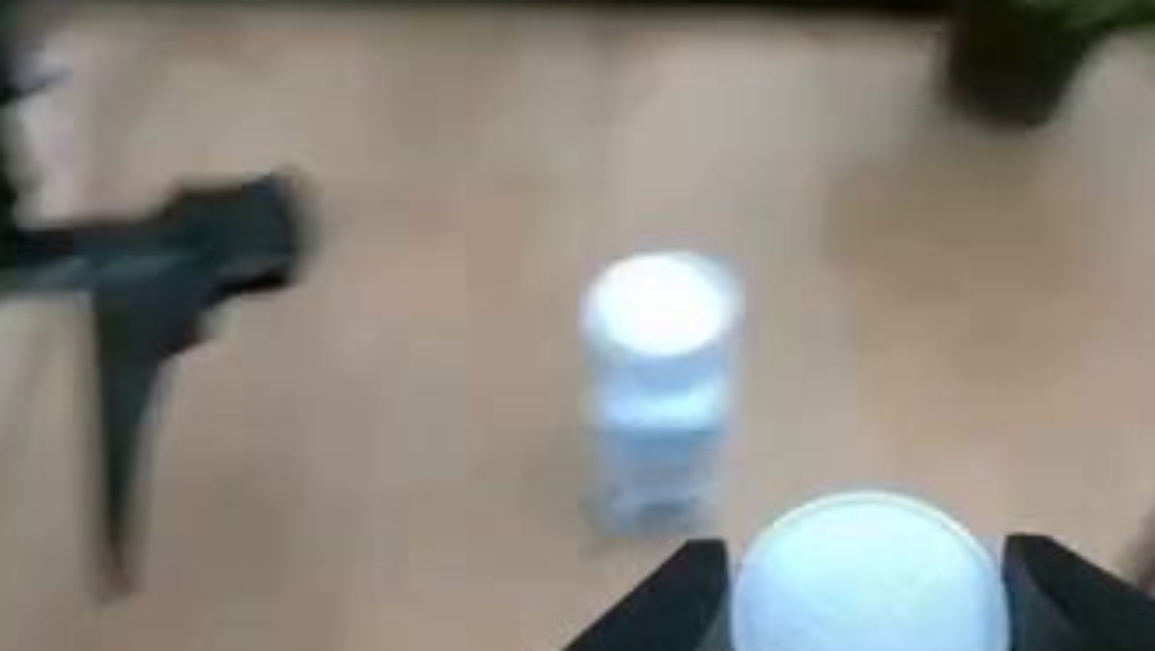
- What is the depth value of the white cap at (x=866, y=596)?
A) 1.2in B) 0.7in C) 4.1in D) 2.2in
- C
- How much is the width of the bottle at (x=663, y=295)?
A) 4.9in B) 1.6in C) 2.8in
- B
